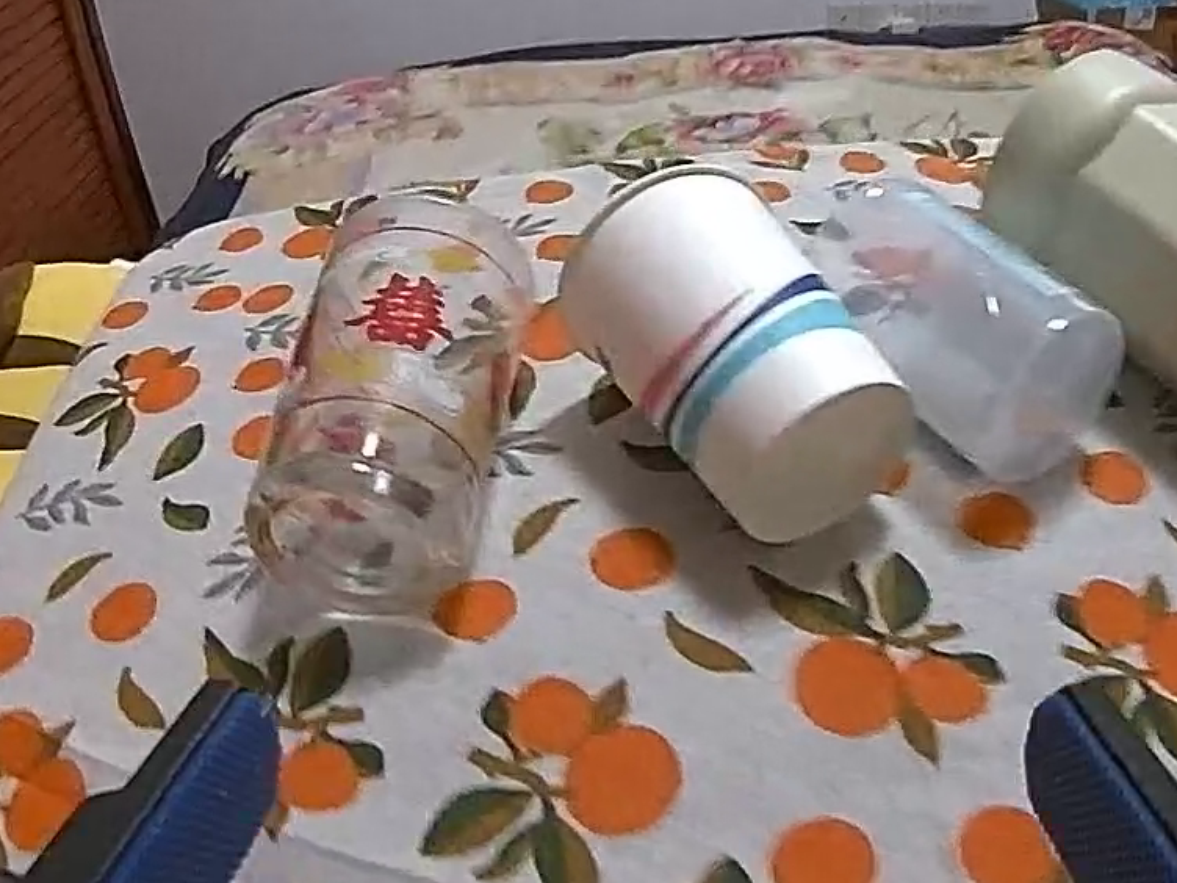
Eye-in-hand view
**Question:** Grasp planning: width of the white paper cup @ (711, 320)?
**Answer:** Around 5.4 cm across.

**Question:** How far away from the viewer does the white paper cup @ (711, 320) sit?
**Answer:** It's about 22.5 cm away.

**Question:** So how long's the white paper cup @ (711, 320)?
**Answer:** It's 10.2 cm long.

